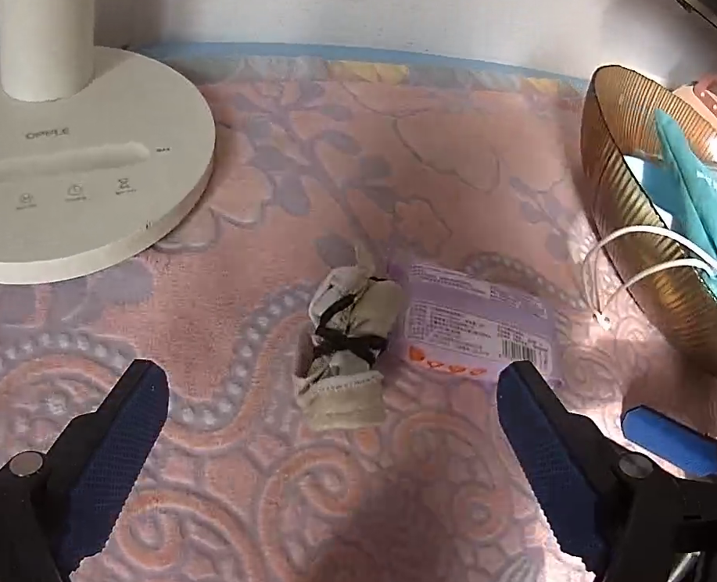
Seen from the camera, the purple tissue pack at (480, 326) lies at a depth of 0.188m.
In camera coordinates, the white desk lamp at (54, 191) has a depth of 0.154m.
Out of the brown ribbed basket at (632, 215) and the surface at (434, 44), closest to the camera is the brown ribbed basket at (632, 215).
